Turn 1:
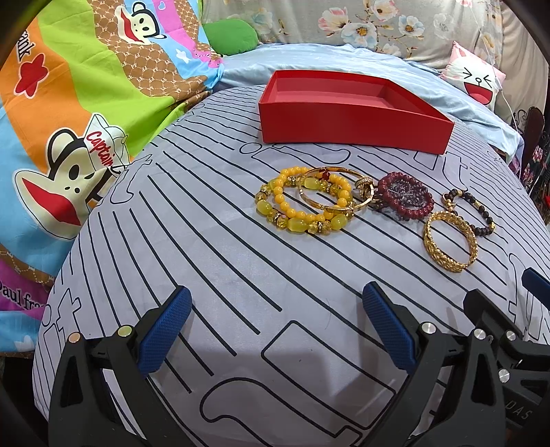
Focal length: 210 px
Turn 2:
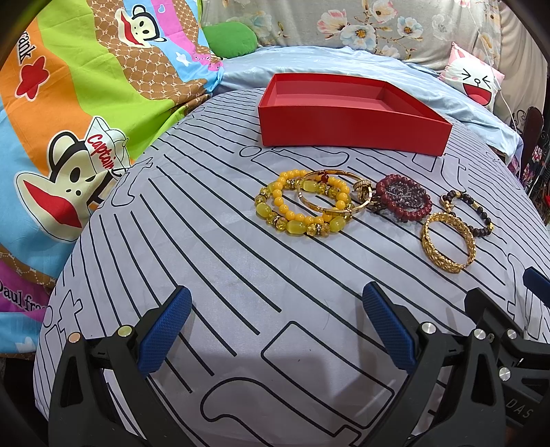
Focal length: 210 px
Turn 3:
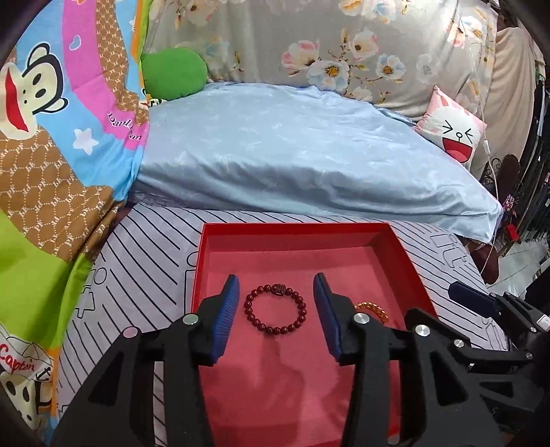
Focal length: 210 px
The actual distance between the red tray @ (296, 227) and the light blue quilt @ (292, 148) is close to 9.3 inches.
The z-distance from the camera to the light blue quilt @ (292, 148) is 16.4 inches.
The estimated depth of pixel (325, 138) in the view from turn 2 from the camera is 8.4 inches.
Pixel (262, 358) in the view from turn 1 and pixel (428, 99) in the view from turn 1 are 27.6 inches apart.
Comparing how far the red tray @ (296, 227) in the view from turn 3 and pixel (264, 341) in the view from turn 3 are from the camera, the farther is the red tray @ (296, 227) in the view from turn 3.
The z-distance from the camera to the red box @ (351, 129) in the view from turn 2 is 8.0 inches.
